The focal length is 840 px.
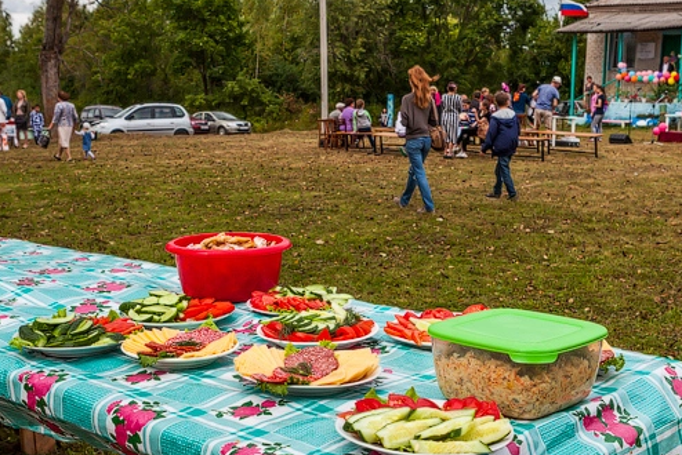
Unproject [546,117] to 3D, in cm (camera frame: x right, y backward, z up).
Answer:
(565, -2306, 300)

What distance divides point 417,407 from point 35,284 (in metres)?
1.91

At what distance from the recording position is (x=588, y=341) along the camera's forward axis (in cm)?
175

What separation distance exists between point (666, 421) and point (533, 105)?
22.6m

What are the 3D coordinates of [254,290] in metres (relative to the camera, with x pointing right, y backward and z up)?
(-0.29, -2.84, -0.21)

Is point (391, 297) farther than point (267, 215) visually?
No

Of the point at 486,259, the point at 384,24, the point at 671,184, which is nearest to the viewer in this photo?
the point at 486,259

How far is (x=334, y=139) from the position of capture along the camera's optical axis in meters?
23.4

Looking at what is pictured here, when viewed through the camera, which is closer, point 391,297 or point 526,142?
point 391,297

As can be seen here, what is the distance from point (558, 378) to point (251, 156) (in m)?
19.7

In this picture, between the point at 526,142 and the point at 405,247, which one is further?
the point at 526,142

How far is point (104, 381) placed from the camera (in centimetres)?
209

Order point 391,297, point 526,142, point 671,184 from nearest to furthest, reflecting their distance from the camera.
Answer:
point 391,297 → point 671,184 → point 526,142

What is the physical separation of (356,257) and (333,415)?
6673mm

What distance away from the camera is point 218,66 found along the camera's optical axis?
168 ft

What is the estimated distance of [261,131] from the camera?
39.2 meters

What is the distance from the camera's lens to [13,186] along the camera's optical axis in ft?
47.5

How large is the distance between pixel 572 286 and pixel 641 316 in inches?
39.3

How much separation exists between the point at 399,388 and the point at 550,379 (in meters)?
0.41

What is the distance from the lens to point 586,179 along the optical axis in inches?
591

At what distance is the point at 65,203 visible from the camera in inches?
492

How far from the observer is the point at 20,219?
440 inches

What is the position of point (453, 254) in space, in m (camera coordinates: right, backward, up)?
(1.18, -8.70, -0.29)
